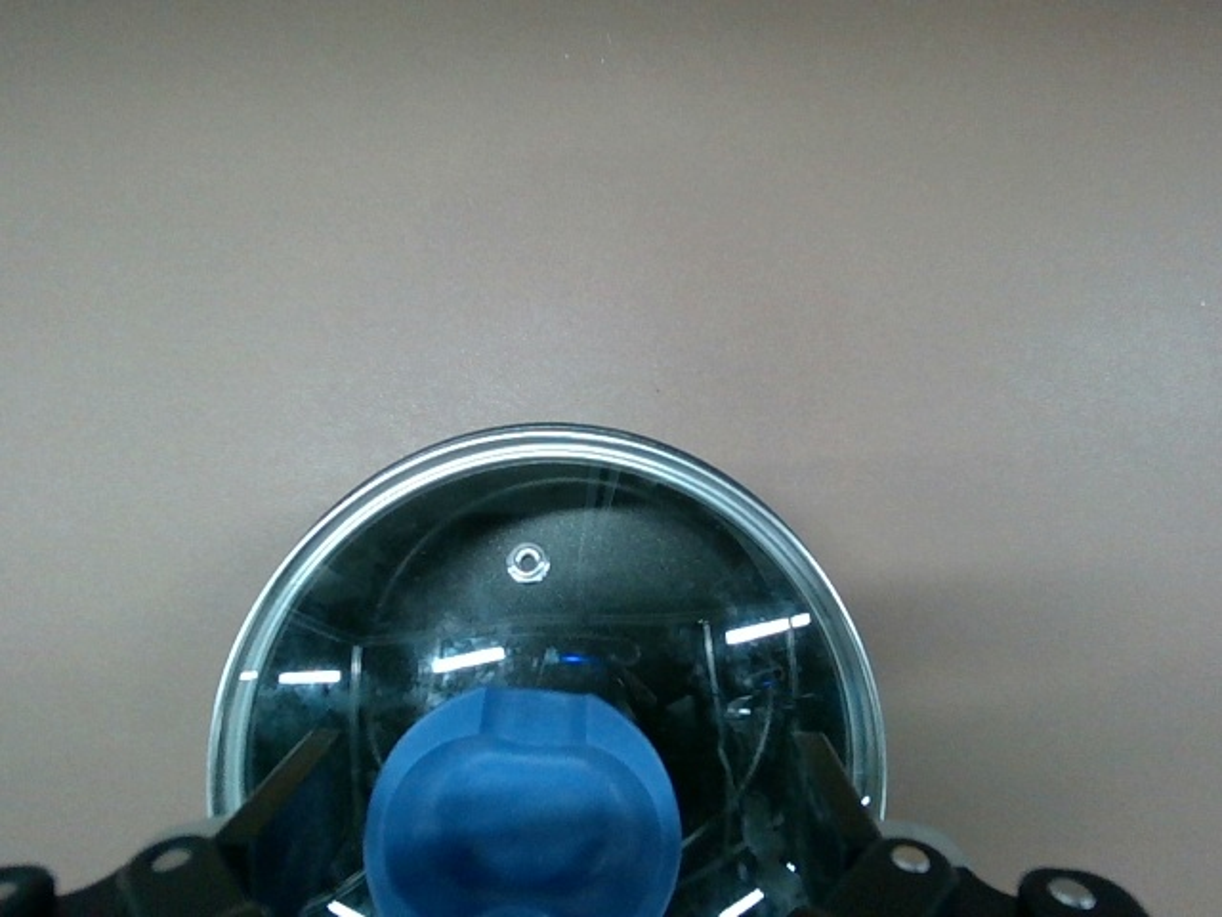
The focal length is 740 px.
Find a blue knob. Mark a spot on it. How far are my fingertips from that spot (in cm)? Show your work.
Where the fingertips would meet: at (570, 746), depth ≈ 16.4 cm
Blue knob: at (522, 812), depth ≈ 13.7 cm
Ahead = object depth − fingertip depth = 13.7 − 16.4 = -2.7 cm
Right of the fingertips ≈ -0.7 cm
Down from the fingertips ≈ 0.2 cm
Straight-line distance = √(ahead² + right² + down²) = √((-2.7)² + (-0.7)² + 0.2²) = 2.8 cm
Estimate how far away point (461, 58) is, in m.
0.29
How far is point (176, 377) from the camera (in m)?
0.28
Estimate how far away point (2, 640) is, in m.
0.27
